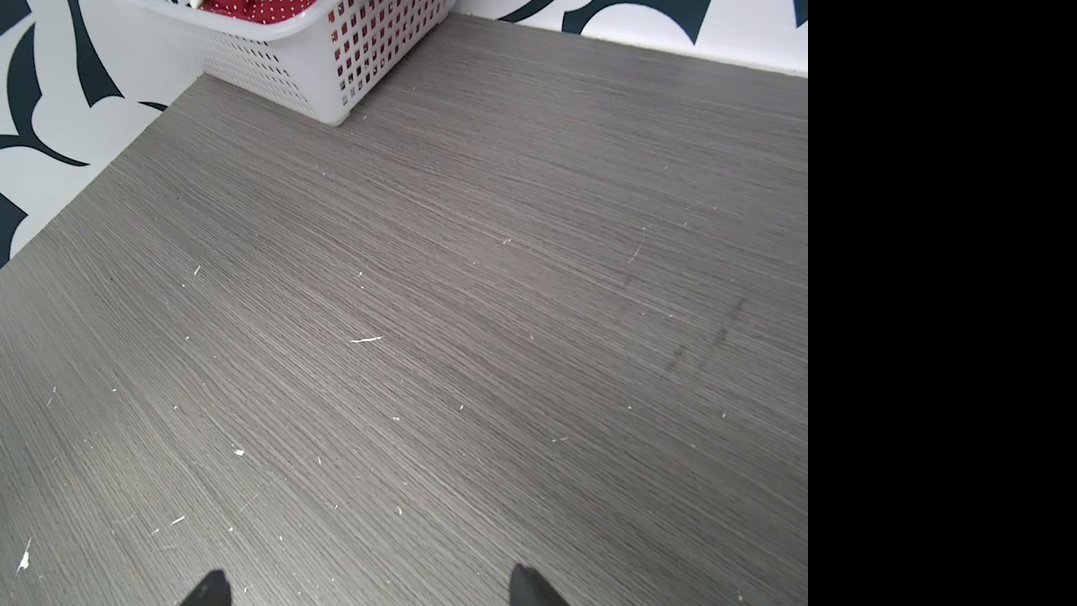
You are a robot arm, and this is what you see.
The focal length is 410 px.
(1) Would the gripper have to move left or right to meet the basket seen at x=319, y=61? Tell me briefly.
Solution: Left, judging by the image.
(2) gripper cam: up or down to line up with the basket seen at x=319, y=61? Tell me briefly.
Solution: Move the hand up.
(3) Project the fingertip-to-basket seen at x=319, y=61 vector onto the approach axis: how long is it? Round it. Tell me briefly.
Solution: Still 33 cm.
